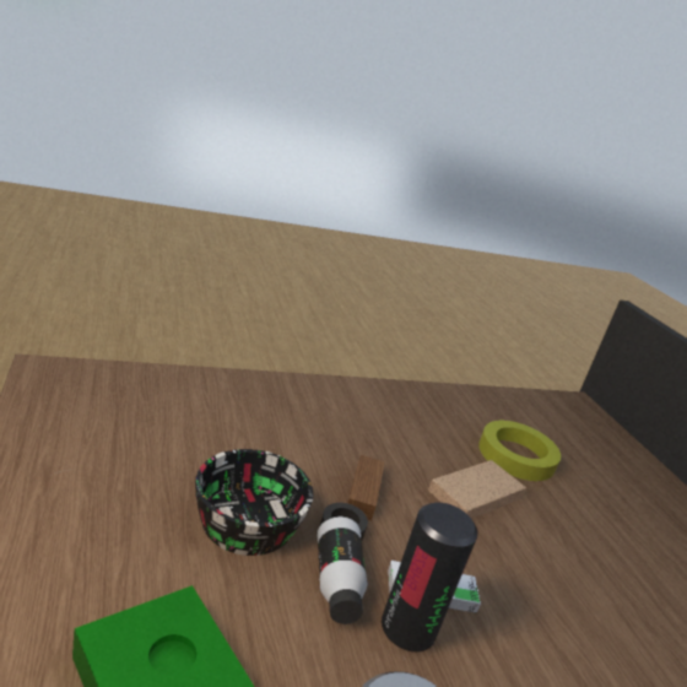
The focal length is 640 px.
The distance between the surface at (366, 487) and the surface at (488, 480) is 177 mm.
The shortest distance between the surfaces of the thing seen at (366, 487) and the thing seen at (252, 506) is 57 mm.
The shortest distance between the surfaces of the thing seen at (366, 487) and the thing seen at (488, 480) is 62 mm.
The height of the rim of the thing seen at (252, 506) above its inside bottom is 42 mm.
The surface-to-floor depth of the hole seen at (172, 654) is 7 mm.
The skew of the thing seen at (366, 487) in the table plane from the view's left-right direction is 80 deg.
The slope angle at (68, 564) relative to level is 0 deg.
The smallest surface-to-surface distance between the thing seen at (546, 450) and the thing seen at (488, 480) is 20 mm.
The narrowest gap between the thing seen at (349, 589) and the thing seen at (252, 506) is 18 mm.
